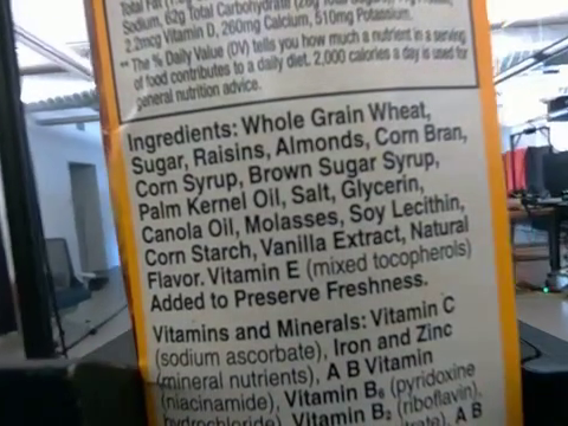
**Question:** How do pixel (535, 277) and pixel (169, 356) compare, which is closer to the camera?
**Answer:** Pixel (169, 356).

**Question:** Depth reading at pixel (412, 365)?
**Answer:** 5.7 cm.

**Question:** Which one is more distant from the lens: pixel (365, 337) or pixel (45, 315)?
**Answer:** Pixel (45, 315).

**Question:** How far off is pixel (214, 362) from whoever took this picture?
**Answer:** 5.6 cm.

